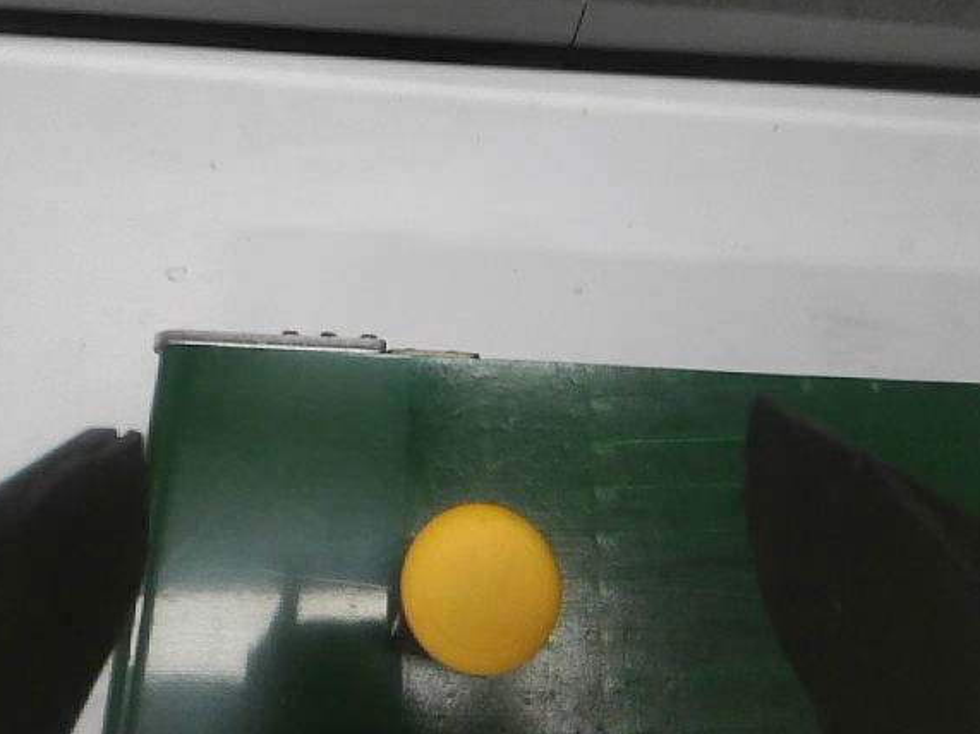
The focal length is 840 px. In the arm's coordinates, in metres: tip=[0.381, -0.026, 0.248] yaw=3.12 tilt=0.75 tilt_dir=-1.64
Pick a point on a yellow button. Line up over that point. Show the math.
Yellow button: at (479, 577)
Going straight down, the gripper lands at: (409, 575)
Offset right in the image ≈ 0.016 m
Offset up in the image ≈ 0.000 m
Image right, in the arm's axes = (cos(yaw), sin(yaw)) = (cos(3.12), sin(3.12)) = (-1.000, 0.022)
Image up, in the arm's axes = (-sin(yaw), cos(yaw)) = (-0.022, -1.000)
Move = offset right · image right + offset up · image up = 0.016 · (-1.000, 0.022) + 0.000 · (-0.022, -1.000) = (-0.016, 0.000) m
Target = tip + move = (0.381, -0.026) + (-0.016, 0.000) = (0.365, -0.026) m
Length of the move = √((-0.016)² + 0.000²) = 0.016 m
Lined up before the move (within 0.02 m)? 0.016 < 0.02, so yes
